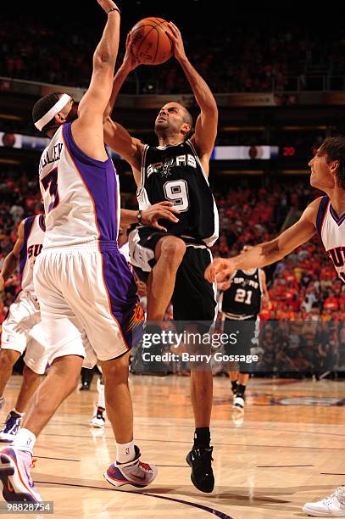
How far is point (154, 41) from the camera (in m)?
4.898
